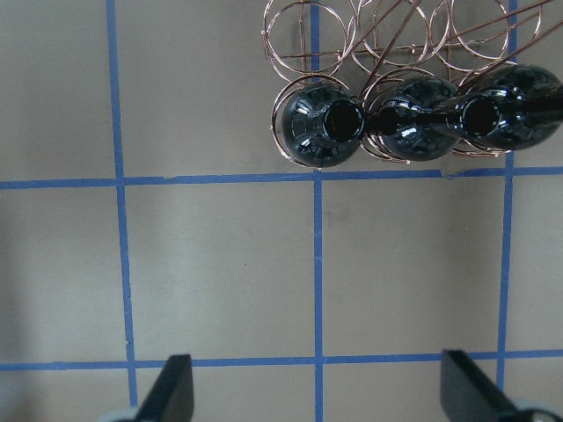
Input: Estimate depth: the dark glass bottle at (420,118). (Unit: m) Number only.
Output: 0.311
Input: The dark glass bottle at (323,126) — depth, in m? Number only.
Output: 0.248
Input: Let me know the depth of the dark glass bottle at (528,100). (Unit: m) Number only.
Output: 0.318
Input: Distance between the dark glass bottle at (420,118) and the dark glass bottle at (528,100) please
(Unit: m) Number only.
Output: 0.089
